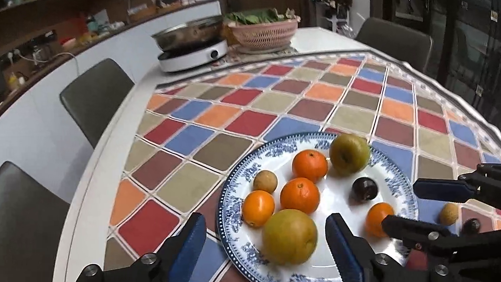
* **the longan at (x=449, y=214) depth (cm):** 16.7
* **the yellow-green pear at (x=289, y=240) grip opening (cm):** 4.6
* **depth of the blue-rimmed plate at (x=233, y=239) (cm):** 19.6
